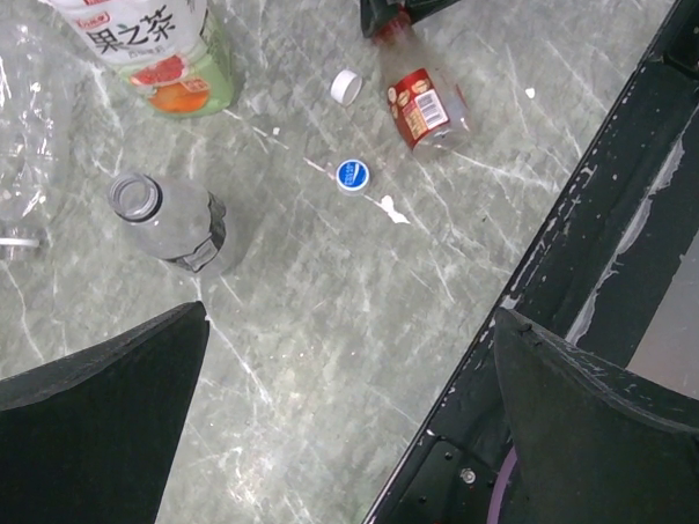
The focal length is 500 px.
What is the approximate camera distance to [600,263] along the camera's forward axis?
17.00 inches

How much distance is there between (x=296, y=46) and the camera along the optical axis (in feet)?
1.598

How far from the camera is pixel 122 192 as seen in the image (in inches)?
12.33

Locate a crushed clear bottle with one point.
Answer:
(19, 118)

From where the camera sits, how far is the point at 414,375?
426 mm

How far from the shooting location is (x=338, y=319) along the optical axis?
17.21 inches

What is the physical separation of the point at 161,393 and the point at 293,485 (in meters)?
0.331

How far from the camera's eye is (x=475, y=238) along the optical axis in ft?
1.457

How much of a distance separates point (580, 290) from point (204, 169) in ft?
1.171

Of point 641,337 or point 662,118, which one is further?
point 662,118

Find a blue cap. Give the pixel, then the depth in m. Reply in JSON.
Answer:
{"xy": [351, 175], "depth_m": 0.445}

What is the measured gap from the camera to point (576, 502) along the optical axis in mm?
88

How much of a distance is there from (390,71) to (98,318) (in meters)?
0.346

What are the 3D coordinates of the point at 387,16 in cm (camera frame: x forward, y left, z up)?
(40.8, -3.1, 20.2)

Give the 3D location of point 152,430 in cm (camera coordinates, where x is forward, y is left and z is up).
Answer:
(11.6, 4.5, -3.9)

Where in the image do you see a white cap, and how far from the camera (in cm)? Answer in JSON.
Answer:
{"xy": [345, 87], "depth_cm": 44.6}

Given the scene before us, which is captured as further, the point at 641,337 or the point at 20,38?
the point at 20,38

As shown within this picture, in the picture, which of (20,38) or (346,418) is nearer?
(346,418)

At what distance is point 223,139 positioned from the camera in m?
0.473

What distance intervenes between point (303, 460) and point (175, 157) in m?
0.296
